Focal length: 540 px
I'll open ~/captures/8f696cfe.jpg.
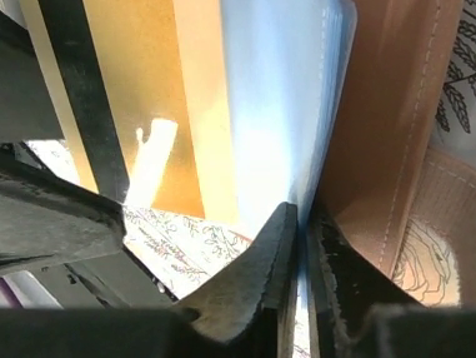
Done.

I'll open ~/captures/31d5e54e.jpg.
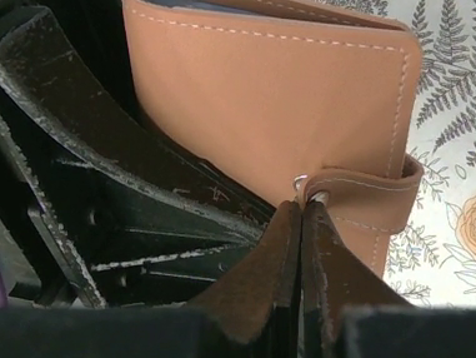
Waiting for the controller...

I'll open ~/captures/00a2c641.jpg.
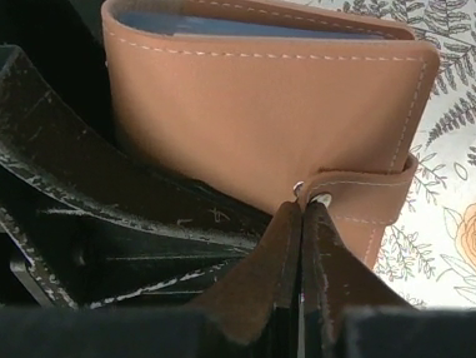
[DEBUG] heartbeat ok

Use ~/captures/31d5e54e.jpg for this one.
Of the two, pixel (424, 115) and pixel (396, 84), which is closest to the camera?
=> pixel (396, 84)
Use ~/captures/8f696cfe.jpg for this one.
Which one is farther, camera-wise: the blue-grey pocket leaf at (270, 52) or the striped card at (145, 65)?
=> striped card
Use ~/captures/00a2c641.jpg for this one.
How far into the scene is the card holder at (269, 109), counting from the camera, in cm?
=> 12.2
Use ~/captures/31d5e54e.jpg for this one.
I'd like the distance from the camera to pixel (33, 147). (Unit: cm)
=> 14.6
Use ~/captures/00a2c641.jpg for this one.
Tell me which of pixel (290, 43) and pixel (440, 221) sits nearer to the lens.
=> pixel (290, 43)
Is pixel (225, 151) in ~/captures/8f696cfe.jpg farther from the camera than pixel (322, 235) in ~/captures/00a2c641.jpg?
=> Yes.
